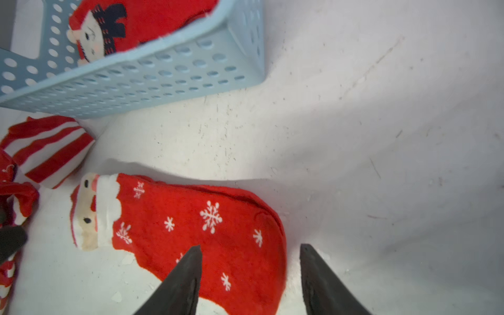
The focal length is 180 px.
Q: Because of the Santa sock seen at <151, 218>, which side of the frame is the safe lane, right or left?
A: Right.
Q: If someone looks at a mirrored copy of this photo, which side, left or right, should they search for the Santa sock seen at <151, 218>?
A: Right.
